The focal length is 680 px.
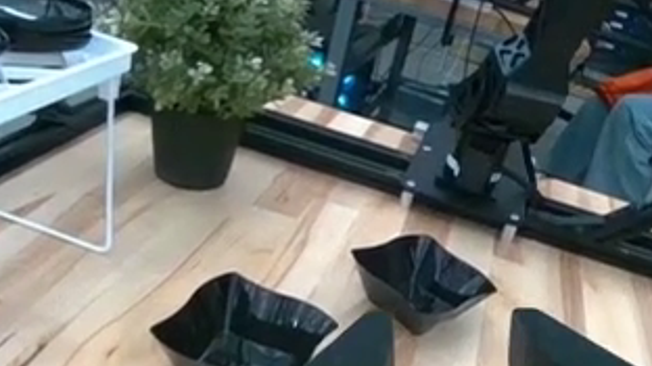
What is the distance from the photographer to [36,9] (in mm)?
410

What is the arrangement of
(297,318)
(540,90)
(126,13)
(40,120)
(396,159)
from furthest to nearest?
(396,159)
(40,120)
(540,90)
(126,13)
(297,318)

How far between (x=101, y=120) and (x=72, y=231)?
0.191 meters

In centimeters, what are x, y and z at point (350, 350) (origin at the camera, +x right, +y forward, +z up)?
(0.3, 8.7, -2.2)

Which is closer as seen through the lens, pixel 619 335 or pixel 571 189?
pixel 619 335

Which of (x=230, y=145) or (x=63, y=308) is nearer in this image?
(x=63, y=308)

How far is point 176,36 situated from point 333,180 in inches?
9.05

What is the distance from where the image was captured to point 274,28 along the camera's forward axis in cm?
52.8

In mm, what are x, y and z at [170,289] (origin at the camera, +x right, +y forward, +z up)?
(-106, 475, -74)

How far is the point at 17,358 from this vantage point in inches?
15.46

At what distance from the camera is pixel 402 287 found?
1.683 ft

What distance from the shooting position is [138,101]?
2.366 feet

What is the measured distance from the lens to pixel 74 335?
0.416 meters

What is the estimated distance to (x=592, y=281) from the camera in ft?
1.947

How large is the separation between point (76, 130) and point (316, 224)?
9.48 inches

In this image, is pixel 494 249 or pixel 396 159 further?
pixel 396 159

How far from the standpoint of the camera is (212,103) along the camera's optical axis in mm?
525

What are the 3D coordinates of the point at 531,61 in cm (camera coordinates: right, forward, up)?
(17.2, 55.5, 10.0)

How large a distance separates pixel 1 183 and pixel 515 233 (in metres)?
0.449

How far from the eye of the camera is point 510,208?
64.2 cm

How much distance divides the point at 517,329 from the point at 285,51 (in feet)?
1.515

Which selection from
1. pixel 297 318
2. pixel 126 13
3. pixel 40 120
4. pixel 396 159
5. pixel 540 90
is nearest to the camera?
pixel 297 318

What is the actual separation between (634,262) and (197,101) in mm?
426
